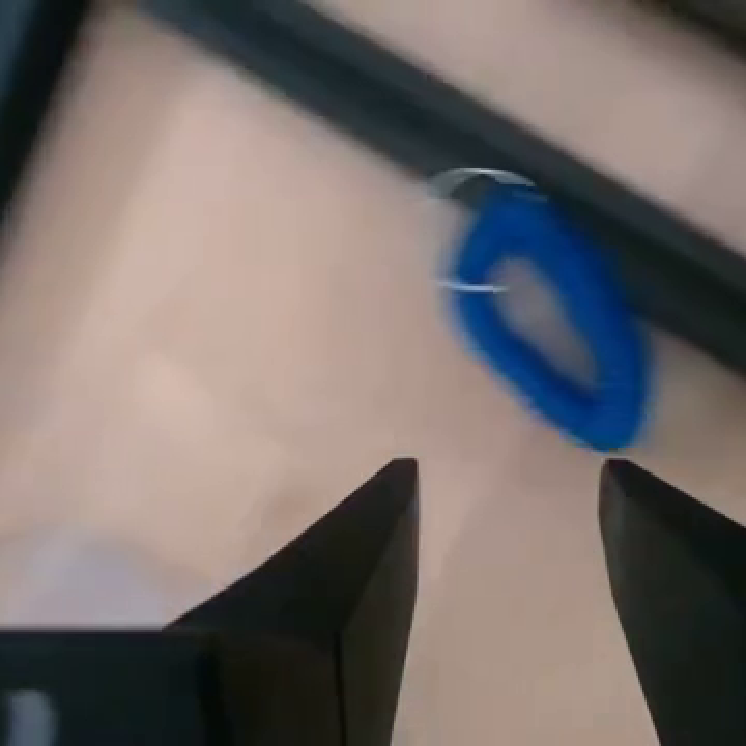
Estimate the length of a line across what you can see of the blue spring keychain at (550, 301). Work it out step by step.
True span ≈ 3.3 cm
Edges: (472, 342), (610, 270)
Apparent span = √((610 - 472)² + (342 - 270)²) = 156 px
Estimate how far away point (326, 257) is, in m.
0.16
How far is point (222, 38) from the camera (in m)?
0.14
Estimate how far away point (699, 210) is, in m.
0.14
